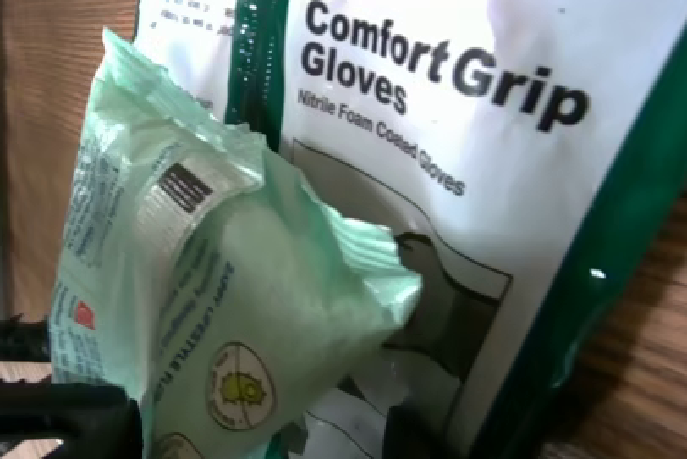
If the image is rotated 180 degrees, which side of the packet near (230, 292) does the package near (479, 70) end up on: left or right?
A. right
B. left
B. left
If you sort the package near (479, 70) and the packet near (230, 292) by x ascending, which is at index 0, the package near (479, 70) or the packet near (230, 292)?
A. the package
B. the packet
B. the packet
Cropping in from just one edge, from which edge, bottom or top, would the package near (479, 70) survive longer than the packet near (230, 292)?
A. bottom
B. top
A. bottom
